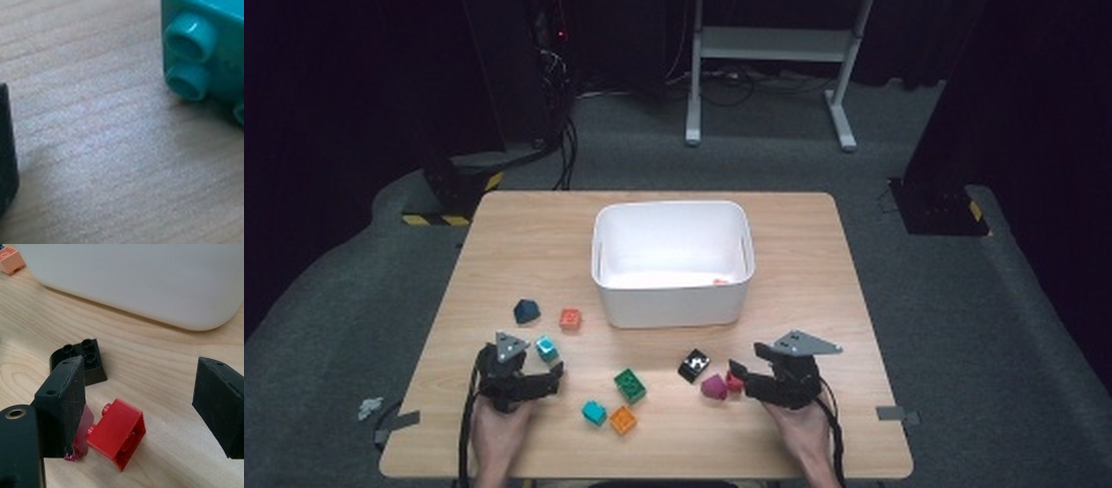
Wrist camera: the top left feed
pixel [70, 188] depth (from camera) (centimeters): 10.3
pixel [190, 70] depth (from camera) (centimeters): 9.5
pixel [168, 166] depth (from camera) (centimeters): 10.3
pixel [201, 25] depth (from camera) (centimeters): 8.3
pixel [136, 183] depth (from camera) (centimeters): 10.2
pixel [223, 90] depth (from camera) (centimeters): 9.9
